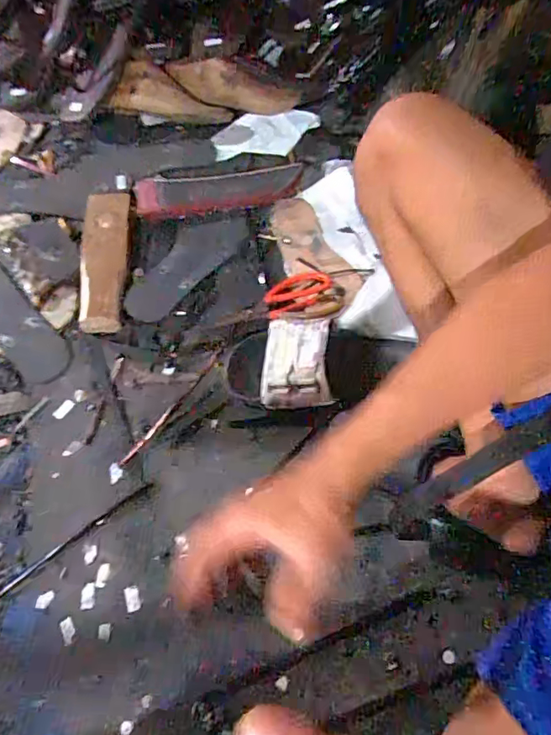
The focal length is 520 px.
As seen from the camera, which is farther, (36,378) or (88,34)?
(88,34)

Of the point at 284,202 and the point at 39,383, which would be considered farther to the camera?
the point at 284,202

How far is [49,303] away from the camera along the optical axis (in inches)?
26.95

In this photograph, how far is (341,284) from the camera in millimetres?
695

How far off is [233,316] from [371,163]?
0.278 m

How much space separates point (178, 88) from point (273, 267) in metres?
0.334

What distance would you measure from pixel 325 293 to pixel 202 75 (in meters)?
0.405

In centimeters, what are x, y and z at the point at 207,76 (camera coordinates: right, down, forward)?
(-10.5, -44.5, 79.4)

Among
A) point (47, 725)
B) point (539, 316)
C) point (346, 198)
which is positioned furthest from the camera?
point (346, 198)

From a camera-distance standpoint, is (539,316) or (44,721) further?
(44,721)

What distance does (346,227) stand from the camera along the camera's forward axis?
0.744 metres

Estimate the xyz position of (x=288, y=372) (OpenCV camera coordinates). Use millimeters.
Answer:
(16, 6, 618)

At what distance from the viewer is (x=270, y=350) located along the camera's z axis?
63.7cm

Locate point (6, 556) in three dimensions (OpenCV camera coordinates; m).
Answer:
(-0.302, 0.212, 0.581)

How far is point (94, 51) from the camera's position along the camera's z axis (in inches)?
30.99

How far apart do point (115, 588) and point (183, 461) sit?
15.2 cm

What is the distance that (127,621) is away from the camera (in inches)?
21.50

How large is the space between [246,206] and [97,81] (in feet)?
1.012

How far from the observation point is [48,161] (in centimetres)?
81.8

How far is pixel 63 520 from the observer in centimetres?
58.8

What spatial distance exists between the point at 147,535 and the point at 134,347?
235mm

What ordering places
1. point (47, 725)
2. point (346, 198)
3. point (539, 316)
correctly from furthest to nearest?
point (346, 198), point (47, 725), point (539, 316)

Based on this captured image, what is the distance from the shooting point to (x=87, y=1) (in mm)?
752
